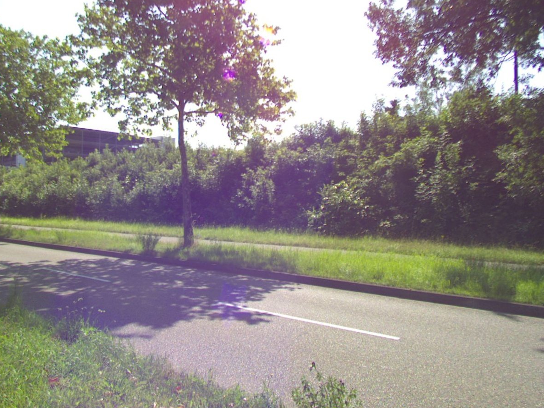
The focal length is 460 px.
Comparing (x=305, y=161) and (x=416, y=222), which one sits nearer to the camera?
(x=416, y=222)

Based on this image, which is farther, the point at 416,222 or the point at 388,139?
the point at 388,139

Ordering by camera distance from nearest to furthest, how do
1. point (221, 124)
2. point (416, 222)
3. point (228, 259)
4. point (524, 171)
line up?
point (228, 259)
point (221, 124)
point (524, 171)
point (416, 222)

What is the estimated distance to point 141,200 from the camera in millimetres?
31748

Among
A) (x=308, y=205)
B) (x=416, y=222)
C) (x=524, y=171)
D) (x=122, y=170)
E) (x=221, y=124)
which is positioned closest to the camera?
(x=221, y=124)

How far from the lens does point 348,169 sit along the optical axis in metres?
27.8

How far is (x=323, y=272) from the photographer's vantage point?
10393 mm

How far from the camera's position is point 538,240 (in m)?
18.6

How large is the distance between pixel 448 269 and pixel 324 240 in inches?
367

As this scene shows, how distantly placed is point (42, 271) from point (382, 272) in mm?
7789

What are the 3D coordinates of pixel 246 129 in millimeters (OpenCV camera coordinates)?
(-976, -2704, 17177)

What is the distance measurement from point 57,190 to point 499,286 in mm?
43380

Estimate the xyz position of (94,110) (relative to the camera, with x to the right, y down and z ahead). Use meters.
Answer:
(-6.73, -3.48, 16.50)

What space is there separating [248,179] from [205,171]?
5581mm

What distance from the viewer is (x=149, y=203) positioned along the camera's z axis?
3212 centimetres

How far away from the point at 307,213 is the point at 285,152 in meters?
5.05

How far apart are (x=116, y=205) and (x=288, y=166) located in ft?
47.5

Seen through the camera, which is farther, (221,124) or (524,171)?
(524,171)

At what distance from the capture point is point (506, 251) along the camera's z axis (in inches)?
675

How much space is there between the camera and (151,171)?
125 feet

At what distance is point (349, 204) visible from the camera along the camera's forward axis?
23.3m

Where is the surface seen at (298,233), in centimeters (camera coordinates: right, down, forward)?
(127, 146, 2369)

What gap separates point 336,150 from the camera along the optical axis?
30229mm
